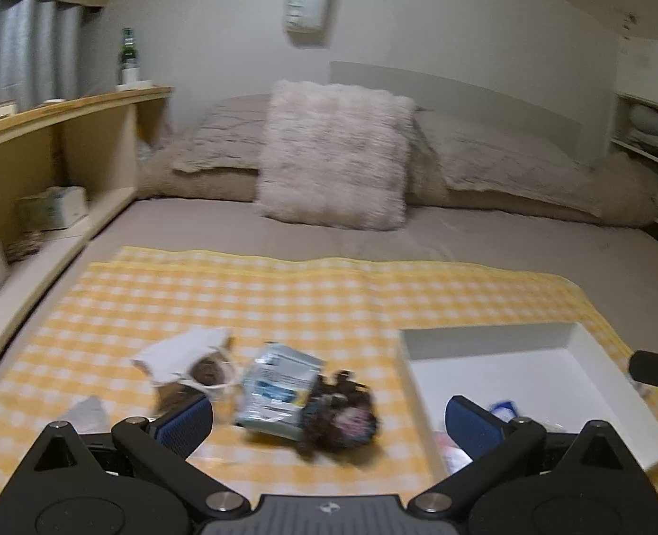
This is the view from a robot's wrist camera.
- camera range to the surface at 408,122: 32.4 in
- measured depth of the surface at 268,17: 38.8 in
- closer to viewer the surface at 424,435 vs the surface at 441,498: the surface at 441,498
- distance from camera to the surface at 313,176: 30.9 in
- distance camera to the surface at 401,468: 11.8 in
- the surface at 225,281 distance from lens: 22.4 in
